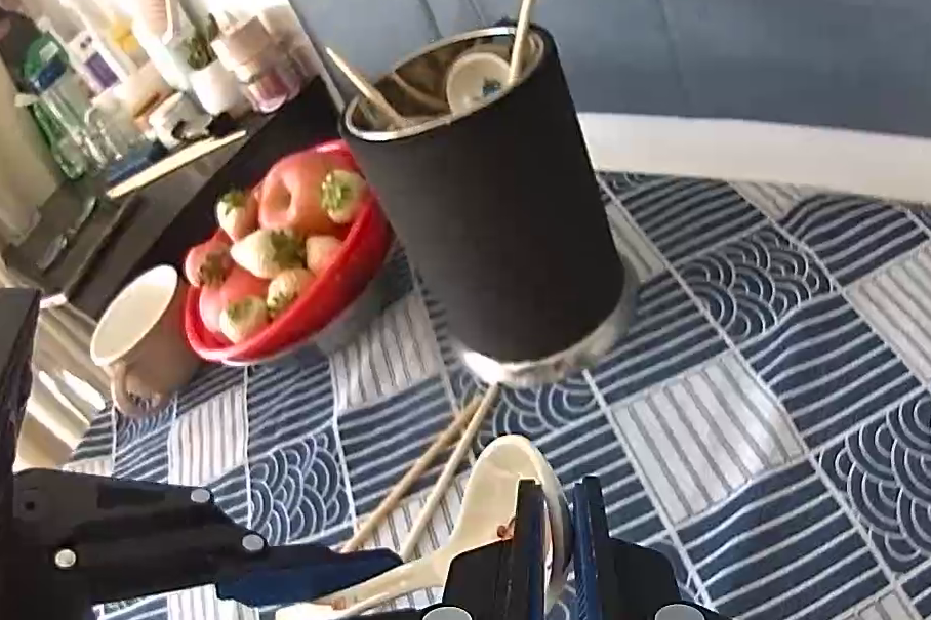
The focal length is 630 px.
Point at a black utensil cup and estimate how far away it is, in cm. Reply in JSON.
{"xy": [492, 199], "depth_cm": 26.4}
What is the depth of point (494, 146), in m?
0.247
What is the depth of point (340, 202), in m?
0.357
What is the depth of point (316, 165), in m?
0.379
